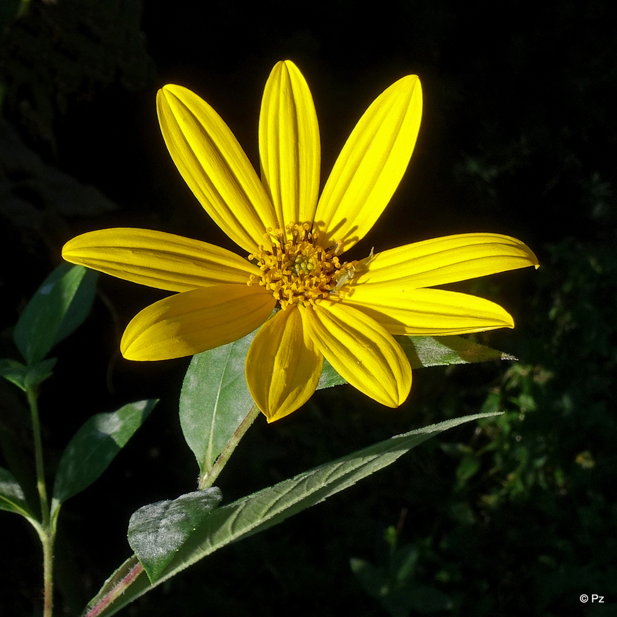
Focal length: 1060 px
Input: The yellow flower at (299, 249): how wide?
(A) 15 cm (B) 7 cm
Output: B
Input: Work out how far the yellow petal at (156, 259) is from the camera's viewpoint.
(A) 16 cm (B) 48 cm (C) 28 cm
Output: A
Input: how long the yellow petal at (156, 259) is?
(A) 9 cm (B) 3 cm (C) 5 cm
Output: B
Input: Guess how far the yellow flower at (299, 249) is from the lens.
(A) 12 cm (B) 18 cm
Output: B
